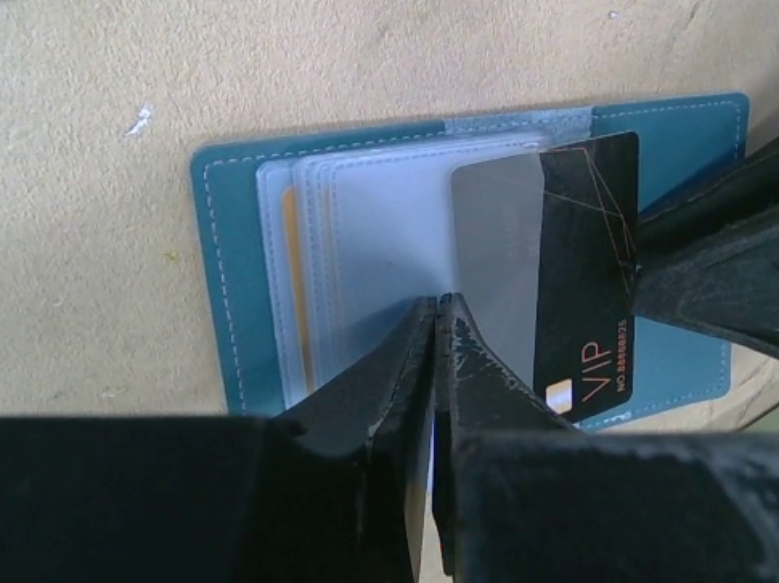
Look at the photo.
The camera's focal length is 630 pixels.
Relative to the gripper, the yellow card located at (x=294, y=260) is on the left.
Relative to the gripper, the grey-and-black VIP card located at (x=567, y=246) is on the right.
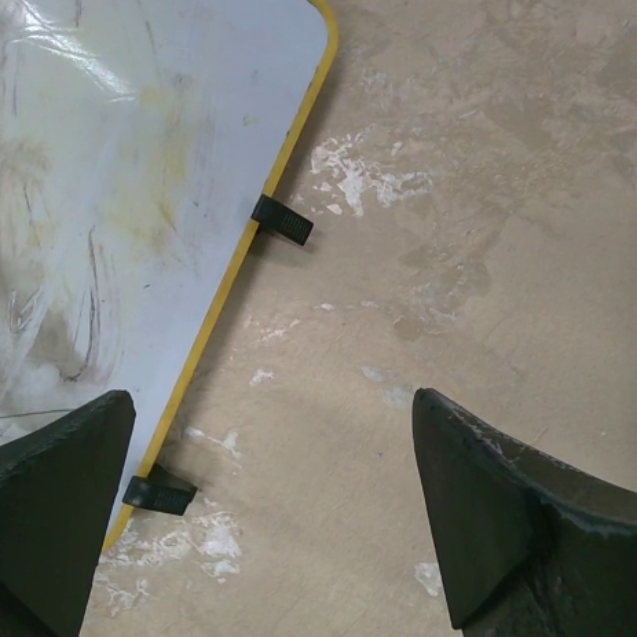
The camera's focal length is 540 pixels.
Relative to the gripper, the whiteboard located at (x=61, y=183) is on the left.
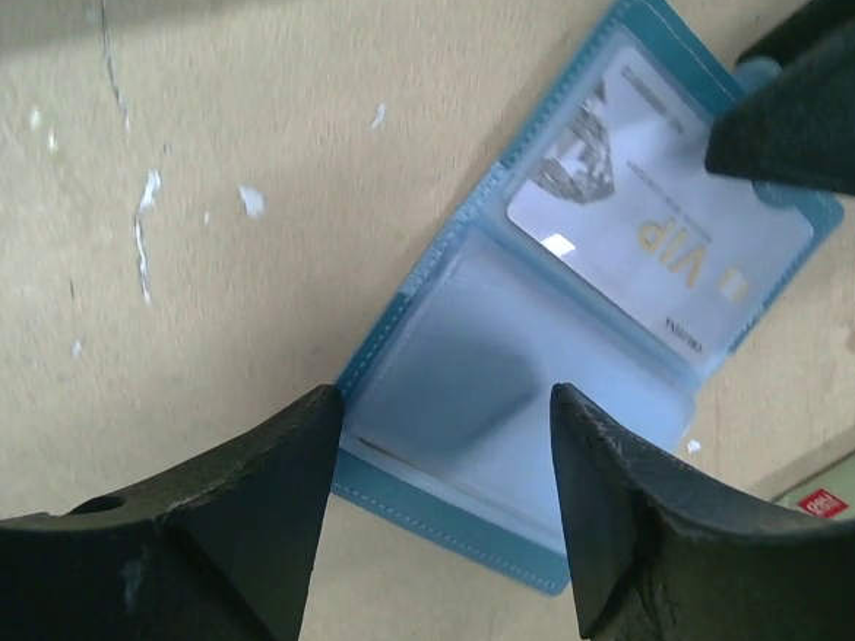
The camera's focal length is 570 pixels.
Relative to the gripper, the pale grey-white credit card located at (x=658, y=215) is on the right.
